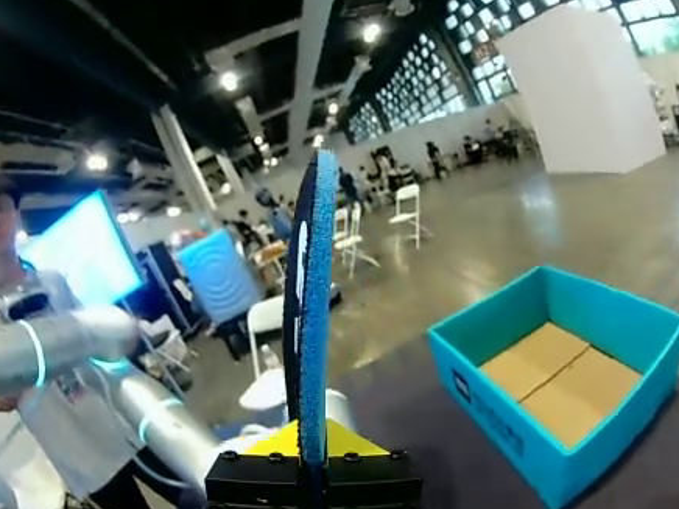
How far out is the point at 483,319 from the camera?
59.1 centimetres

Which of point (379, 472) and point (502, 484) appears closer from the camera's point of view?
point (379, 472)

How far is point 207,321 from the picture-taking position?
16.031 feet

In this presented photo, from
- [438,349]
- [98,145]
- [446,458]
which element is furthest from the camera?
[98,145]

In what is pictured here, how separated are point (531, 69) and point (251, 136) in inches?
234.51

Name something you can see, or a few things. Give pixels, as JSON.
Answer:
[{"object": "insole", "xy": [310, 276]}]

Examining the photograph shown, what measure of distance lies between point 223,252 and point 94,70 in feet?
13.201

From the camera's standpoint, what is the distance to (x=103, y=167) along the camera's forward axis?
535.8 cm

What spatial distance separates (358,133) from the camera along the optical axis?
759.4 centimetres

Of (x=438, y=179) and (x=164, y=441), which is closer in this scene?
(x=164, y=441)

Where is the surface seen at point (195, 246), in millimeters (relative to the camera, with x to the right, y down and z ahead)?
(-1386, -104, 2964)

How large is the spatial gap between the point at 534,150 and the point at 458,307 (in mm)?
5571

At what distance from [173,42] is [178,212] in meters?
3.606

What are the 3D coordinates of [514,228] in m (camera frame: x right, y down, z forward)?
(2.078, -0.372, 3.506)

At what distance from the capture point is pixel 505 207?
439.5 centimetres

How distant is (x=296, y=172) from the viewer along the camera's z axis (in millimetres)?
7099

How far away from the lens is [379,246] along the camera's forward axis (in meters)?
5.078

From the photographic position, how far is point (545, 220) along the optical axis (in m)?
3.309
